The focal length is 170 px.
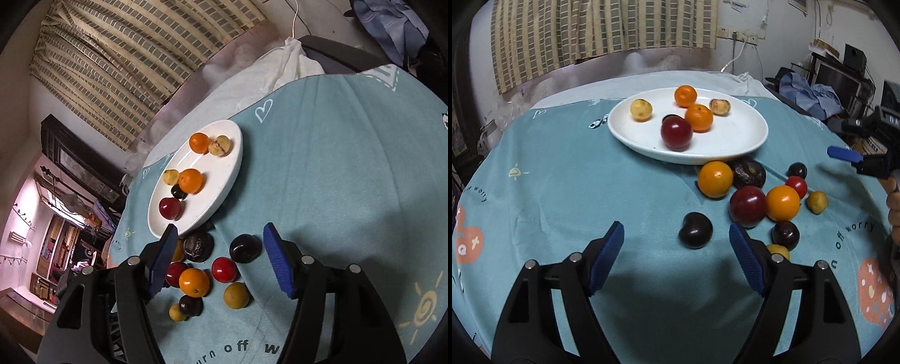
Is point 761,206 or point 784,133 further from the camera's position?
point 784,133

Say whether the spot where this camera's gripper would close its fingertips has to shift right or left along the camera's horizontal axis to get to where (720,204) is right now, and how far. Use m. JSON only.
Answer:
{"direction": "right", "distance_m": 0.046}

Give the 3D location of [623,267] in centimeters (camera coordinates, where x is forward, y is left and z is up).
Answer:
(12.6, 4.4, -7.6)

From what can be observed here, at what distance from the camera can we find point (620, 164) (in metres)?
0.214

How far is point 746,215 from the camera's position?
0.140 meters

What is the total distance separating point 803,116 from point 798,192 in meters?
0.303

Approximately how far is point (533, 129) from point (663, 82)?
40.2 centimetres

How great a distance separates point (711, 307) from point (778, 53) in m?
1.613

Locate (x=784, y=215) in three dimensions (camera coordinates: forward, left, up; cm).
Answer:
(14.1, -10.6, -3.7)

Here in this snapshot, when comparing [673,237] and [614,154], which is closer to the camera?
[673,237]

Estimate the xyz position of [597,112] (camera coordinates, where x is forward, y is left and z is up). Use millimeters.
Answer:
(326, 170, 142)

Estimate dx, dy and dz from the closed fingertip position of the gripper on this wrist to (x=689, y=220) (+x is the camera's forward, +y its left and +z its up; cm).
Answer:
(1.1, -1.2, -0.1)

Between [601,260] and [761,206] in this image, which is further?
[761,206]

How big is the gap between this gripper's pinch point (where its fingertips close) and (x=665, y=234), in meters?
0.028

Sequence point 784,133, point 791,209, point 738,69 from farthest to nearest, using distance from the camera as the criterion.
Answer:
point 738,69 > point 784,133 > point 791,209

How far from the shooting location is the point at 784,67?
3.300ft

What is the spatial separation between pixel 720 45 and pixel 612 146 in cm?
114.9

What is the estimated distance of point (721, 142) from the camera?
24.5 cm

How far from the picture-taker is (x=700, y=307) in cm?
10.4

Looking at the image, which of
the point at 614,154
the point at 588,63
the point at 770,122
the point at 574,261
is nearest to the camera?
the point at 574,261

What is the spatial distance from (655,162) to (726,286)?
0.162 meters

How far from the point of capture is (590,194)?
17.9cm

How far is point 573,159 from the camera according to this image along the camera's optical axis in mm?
222

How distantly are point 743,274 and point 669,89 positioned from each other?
1.185ft

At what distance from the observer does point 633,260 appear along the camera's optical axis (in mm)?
132

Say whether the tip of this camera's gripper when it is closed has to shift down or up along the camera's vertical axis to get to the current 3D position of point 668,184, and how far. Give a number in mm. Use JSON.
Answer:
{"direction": "up", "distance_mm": 27}

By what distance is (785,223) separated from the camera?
13.4 cm
